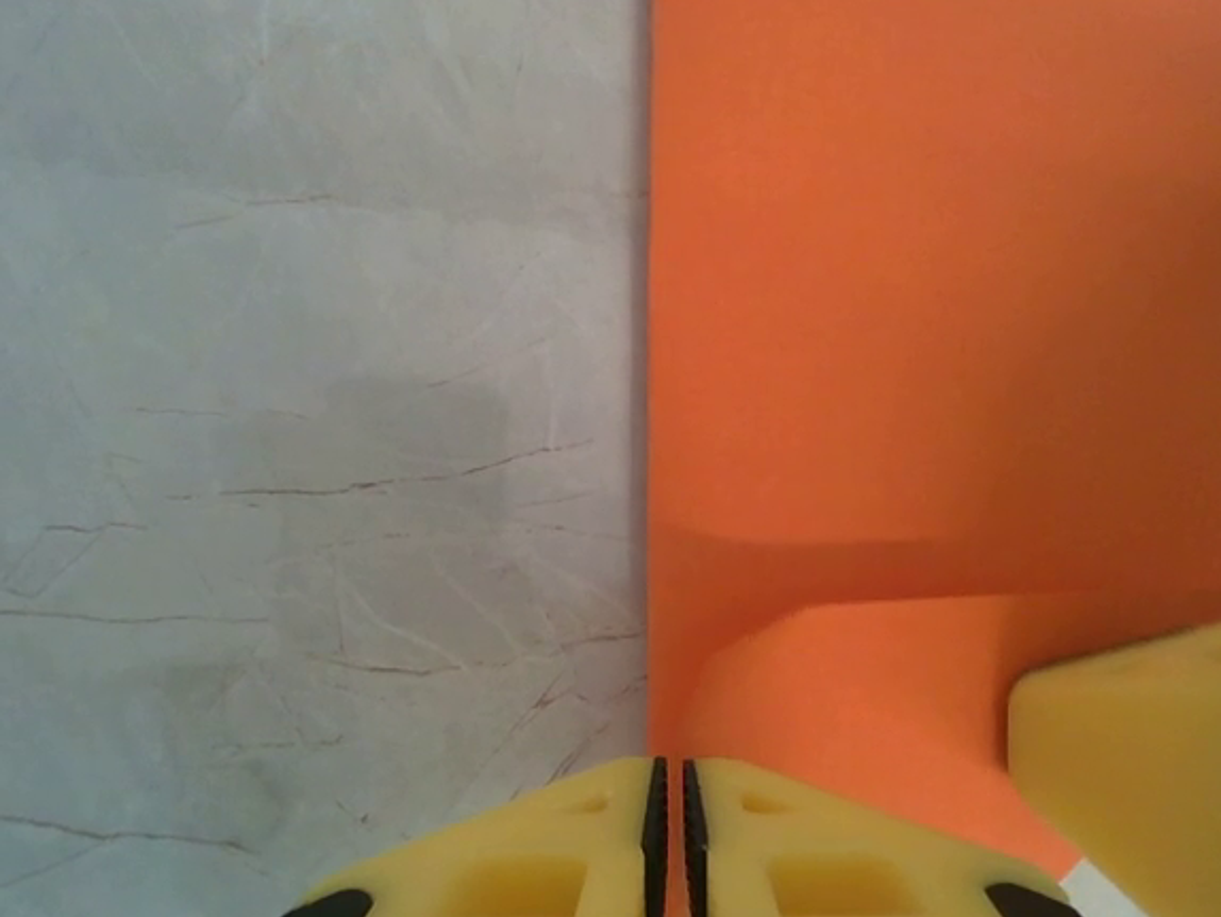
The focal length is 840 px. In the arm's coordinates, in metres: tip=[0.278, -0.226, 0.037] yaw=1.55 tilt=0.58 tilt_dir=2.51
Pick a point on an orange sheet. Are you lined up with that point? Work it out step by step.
Orange sheet: pixel (981, 386)
Spot straight below the gripper: (620, 749)
Offset right in the picture ≈ 0.054 m
Offset up in the picture ≈ 0.049 m
Picture right, in the arm's axes = (cos(yaw), sin(yaw)) = (cos(1.55), sin(1.55)) = (0.021, 1.000)
Picture up, in the arm's axes = (-sin(yaw), cos(yaw)) = (-1.000, 0.021)
Move = offset right × picture right + offset up × picture up = 0.054 × (0.021, 1.000) + 0.049 × (-1.000, 0.021) = (-0.048, 0.055) m
New position = tip + move = (0.278, -0.226) + (-0.048, 0.055) = (0.230, -0.171) m
Length of the move = √((-0.048)² + 0.055²) = 0.073 m
Lined up (within 0.02 m)? 0.073 ≥ 0.02, so no
